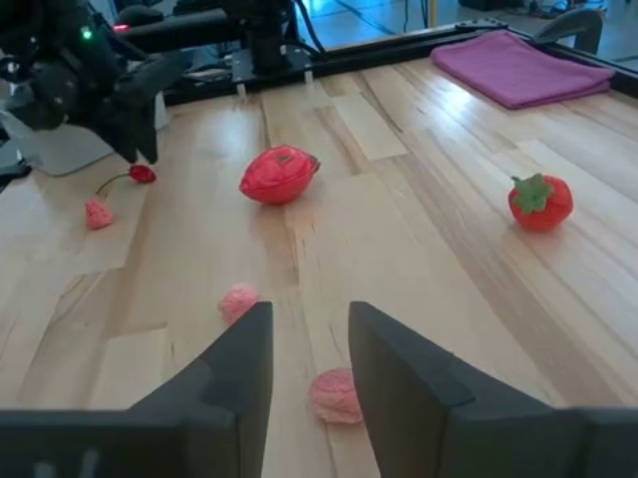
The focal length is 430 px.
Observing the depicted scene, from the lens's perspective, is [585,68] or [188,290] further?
[585,68]

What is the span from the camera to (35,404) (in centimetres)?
24.1

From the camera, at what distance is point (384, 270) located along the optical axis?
0.308 metres

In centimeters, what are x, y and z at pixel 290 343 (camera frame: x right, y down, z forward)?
(-1.8, 6.4, 26.4)

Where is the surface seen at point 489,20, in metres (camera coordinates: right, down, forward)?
(0.286, -0.369, 0.754)

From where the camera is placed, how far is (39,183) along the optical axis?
0.499 meters

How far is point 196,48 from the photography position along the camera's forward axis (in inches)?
40.95

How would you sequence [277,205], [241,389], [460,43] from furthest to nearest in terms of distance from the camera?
[460,43] > [277,205] > [241,389]

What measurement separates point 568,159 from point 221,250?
31.4cm

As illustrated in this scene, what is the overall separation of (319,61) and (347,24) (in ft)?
10.204

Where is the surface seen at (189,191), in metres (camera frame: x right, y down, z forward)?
(-0.135, -0.049, 0.436)

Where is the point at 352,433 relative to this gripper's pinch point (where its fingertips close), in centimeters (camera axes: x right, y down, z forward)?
(1.7, 7.7, 10.4)

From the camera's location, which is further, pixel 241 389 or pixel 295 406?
pixel 295 406

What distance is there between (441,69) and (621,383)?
1.725 ft

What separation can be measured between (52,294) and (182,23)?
34.85 inches

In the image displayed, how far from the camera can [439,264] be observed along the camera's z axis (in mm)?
308

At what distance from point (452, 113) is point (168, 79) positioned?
1.049ft

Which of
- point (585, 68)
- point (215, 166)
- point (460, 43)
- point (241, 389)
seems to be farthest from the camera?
point (460, 43)

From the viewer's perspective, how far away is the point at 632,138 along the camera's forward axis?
0.418 m

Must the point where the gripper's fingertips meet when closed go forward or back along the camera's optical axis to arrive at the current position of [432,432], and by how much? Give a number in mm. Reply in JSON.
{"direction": "back", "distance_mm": 45}

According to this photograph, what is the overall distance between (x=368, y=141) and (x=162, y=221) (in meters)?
0.237

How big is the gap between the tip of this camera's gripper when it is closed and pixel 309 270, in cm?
20.7

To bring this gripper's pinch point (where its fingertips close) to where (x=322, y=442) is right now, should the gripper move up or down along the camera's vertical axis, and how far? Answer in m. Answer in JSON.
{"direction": "down", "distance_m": 0.081}

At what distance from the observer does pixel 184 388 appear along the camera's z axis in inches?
2.41

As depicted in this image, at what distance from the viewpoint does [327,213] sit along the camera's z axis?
0.376m

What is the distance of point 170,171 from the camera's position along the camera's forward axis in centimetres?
48.1

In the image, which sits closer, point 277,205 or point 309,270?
point 309,270
